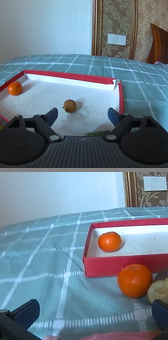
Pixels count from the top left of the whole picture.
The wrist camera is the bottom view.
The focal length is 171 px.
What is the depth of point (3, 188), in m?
0.751
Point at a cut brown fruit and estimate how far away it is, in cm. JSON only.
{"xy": [163, 289], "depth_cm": 16.8}
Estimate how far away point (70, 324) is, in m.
0.173
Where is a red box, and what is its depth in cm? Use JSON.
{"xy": [164, 260], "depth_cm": 22.9}
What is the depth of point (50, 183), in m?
0.821
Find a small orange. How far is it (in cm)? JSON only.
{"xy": [109, 241], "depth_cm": 30.6}
